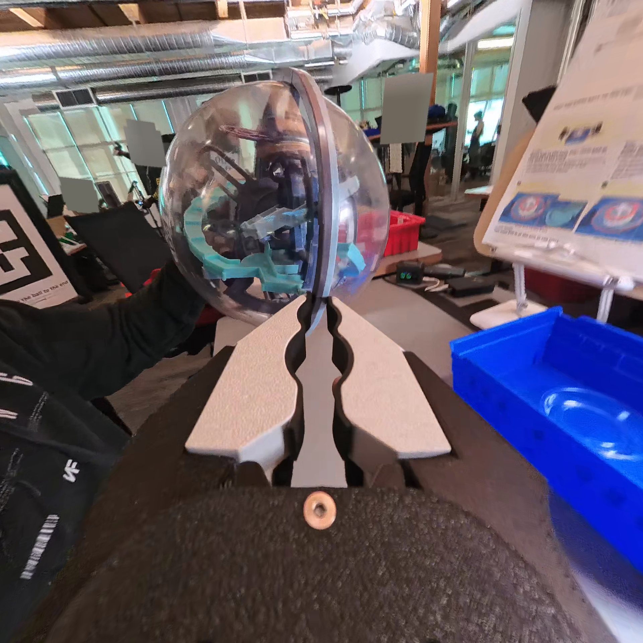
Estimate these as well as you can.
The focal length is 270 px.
Q: From the black sleeve at column 87, row 337, how far is the instruction board at column 574, row 195 (centimetres)? Tell me briefly.
A: Estimated: 77.9 cm.
Q: From the spot at column 5, row 532, how far is the spot at column 521, row 202 (centimetres)? Tell me briefly.
A: Estimated: 80.9 cm.
Q: From the spot at column 490, row 131, how far is the spot at column 14, row 497 (centimetres)? Tell me briefly.
A: Estimated: 670.3 cm.
Q: From the spot at column 44, row 508, how far is the spot at column 79, row 56 (centimetres)? Tell me briefly.
A: Estimated: 643.0 cm.
Q: Please report the distance between the lens and the instruction board at column 574, row 195. Use centimetres. Tell me briefly.
A: Roughly 42.6 cm.
Q: I want the one farther from the camera, the black sleeve at column 87, row 337 or the spot at column 14, row 497. Tell me briefly.
A: Probably the black sleeve at column 87, row 337.
